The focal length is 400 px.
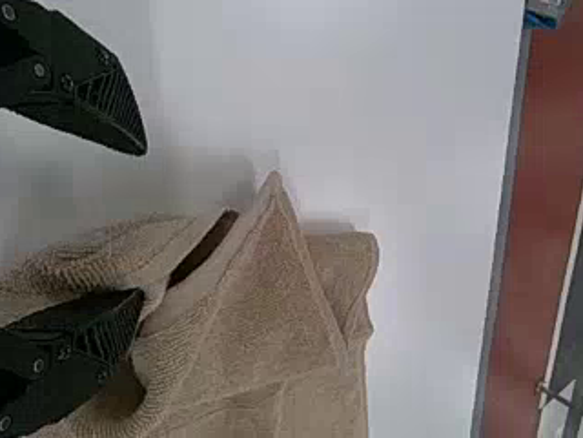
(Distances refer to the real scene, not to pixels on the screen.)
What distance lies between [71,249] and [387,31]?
26.8 cm

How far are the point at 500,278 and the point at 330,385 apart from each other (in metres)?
2.15

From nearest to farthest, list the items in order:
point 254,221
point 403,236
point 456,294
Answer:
1. point 254,221
2. point 403,236
3. point 456,294

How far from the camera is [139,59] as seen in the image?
8.55 inches

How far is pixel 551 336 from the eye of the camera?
9.354 ft

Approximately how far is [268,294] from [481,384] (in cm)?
264.2

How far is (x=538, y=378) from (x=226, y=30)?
3.53 meters

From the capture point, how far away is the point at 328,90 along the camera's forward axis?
29.0 cm

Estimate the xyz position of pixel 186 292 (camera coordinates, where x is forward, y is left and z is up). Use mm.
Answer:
(240, 64, -45)

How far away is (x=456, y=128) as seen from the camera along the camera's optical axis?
0.38m

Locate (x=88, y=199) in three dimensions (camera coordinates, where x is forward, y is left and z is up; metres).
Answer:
(0.222, 0.115, 0.011)

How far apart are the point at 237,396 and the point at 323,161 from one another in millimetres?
194

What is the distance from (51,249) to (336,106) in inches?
8.29

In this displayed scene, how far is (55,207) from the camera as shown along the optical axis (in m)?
0.21

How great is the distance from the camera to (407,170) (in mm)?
357

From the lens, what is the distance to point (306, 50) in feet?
0.89

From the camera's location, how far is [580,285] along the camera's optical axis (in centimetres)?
287.7

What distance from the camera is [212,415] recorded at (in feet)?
1.00

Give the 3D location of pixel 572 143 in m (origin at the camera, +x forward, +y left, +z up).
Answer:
(2.256, -1.616, 0.435)

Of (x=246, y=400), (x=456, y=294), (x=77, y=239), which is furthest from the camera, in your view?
(x=456, y=294)

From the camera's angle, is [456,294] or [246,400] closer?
[246,400]

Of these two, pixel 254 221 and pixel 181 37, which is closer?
pixel 181 37

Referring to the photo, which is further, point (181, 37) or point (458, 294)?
point (458, 294)
